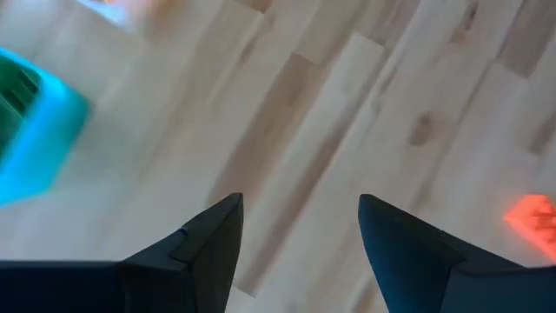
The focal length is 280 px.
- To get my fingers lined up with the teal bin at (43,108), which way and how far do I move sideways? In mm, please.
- Approximately 200 mm left.
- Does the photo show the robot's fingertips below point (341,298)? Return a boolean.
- False.
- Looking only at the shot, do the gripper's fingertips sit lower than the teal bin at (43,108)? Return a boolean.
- True.
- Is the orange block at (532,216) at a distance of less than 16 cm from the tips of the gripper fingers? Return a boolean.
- false
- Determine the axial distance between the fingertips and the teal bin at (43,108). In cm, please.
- Something like 12.6 cm.
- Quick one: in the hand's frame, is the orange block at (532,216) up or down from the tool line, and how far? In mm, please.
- Shift 80 mm down.
